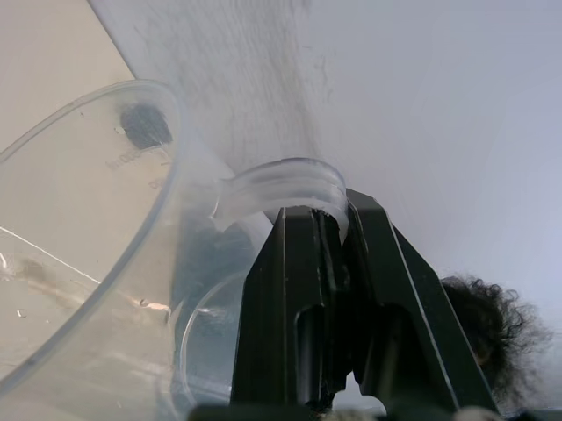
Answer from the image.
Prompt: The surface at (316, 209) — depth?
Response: Somewhere near 0.075 m.

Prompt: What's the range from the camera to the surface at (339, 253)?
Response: Estimated at 0.069 m.

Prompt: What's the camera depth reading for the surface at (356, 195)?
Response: That's 0.078 m.

